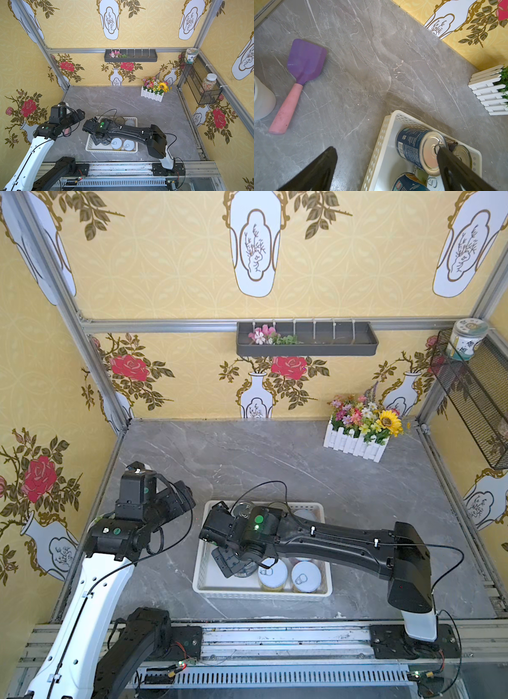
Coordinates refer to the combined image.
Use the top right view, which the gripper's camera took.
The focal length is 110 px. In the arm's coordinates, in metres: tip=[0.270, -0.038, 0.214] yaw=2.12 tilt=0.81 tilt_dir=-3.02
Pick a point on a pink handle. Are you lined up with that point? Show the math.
Pink handle: at (287, 109)
Where the gripper would land if lowered straight down: (353, 132)
Offset right in the image ≈ -0.139 m
Offset up in the image ≈ 0.049 m
Image right, in the arm's axes = (cos(yaw), sin(yaw)) = (cos(2.12), sin(2.12)) = (-0.522, 0.853)
Image up, in the arm's axes = (-sin(yaw), cos(yaw)) = (-0.853, -0.522)
Move = offset right · image right + offset up · image up = -0.139 · (-0.522, 0.853) + 0.049 · (-0.853, -0.522) = (0.031, -0.144) m
Target = tip + move = (0.270, -0.038) + (0.031, -0.144) = (0.301, -0.182) m
Distance to move = √(0.031² + (-0.144)²) = 0.147 m
Lined up (within 0.02 m)? 0.147 ≥ 0.02, so no
